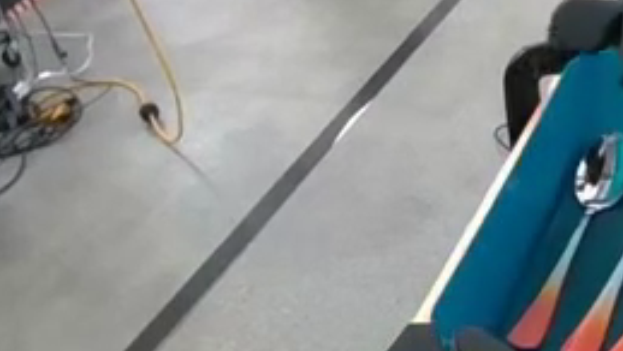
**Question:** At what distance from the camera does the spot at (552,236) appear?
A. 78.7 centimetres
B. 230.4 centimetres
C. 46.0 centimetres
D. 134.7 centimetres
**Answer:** C

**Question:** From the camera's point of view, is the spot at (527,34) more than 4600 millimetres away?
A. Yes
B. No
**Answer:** B

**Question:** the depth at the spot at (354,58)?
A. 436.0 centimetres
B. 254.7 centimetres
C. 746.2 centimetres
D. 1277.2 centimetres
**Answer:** B

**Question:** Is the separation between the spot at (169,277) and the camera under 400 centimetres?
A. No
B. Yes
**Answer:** B

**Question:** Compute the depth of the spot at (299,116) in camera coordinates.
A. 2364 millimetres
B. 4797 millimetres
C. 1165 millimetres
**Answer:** A

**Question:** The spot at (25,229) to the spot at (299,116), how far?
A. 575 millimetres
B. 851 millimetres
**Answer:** B

